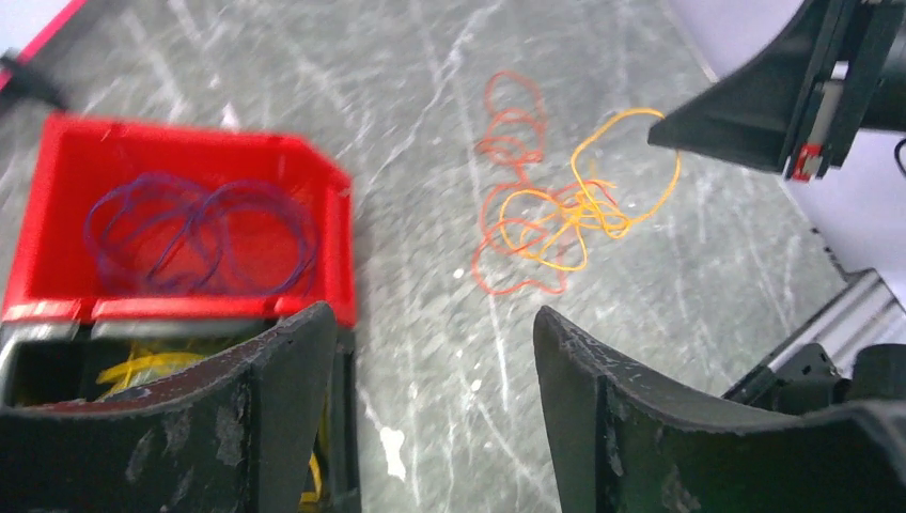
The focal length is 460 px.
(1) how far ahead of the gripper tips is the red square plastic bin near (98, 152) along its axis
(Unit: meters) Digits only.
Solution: 0.141
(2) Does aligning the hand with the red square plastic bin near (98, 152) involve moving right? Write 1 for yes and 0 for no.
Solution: 0
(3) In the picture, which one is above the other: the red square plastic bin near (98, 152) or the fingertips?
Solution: the red square plastic bin near (98, 152)
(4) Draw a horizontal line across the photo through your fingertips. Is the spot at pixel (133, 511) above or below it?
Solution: below
